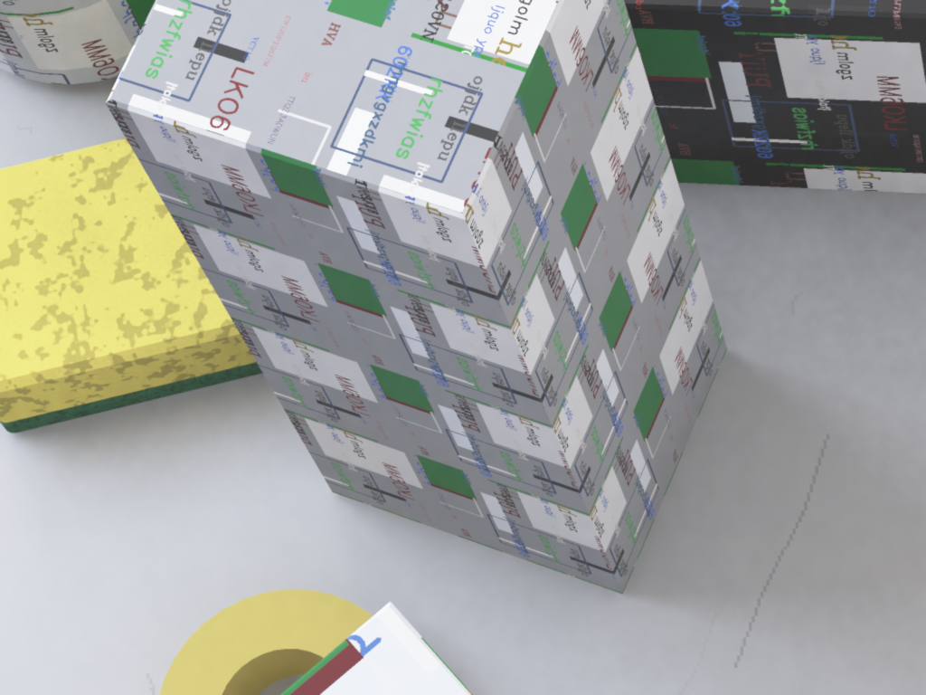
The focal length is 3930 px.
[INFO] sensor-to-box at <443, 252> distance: 746mm
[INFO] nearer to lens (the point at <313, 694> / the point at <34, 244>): the point at <313, 694>
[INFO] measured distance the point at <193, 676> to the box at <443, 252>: 194mm
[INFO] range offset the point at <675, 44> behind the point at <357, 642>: 205mm
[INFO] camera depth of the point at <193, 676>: 906mm
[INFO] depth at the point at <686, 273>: 879mm
